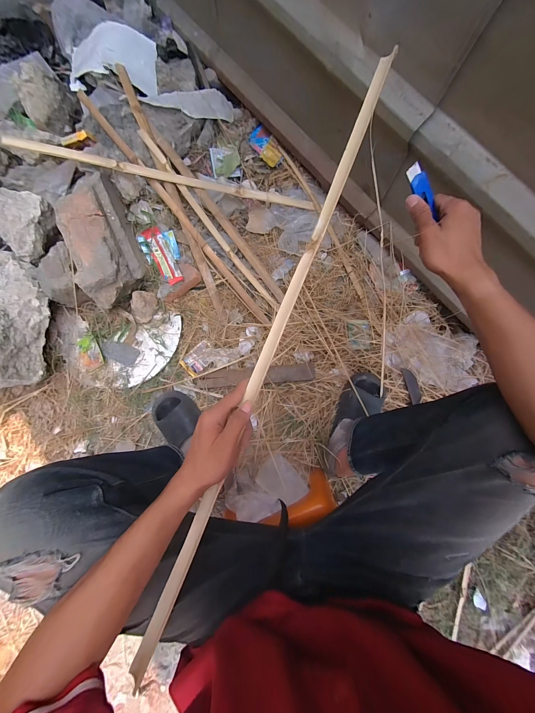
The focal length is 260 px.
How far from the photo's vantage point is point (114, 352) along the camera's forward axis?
78.2cm

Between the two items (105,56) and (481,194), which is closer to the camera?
(481,194)

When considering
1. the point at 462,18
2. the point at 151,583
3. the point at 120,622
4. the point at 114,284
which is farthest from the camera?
the point at 114,284

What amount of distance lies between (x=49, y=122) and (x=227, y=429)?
110.4 centimetres

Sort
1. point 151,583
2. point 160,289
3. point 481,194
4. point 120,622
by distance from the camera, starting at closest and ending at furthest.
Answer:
1. point 120,622
2. point 151,583
3. point 481,194
4. point 160,289

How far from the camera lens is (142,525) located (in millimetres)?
294

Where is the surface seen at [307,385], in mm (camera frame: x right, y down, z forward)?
(121, 90, 778)

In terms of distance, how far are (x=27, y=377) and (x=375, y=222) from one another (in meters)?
1.056

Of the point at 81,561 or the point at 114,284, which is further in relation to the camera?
the point at 114,284

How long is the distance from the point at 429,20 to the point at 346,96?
176 mm

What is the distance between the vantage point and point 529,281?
57.6 cm

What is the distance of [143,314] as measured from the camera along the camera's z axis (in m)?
0.772

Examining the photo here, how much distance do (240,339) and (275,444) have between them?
335 mm

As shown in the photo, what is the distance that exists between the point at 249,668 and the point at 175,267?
0.832 metres

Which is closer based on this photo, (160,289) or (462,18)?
(462,18)

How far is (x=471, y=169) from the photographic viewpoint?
513 millimetres

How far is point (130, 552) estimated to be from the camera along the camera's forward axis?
28.6cm

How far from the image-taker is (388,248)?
2.534ft

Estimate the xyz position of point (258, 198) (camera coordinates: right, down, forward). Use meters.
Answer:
(-0.030, -0.507, 0.815)

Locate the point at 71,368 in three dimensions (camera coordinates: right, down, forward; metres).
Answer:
(-0.593, 0.036, 0.774)

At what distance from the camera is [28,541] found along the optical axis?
0.283 meters

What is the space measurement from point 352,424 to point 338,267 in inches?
19.43

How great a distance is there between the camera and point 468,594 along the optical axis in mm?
696
